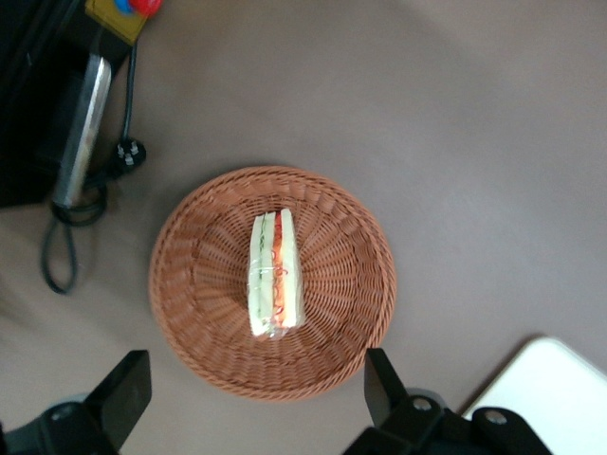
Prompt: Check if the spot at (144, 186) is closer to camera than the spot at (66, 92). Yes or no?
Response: No.

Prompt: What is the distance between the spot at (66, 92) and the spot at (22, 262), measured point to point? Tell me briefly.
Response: Straight line: 0.249 m.

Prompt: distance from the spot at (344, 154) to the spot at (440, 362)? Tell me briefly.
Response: Somewhere around 0.318 m.

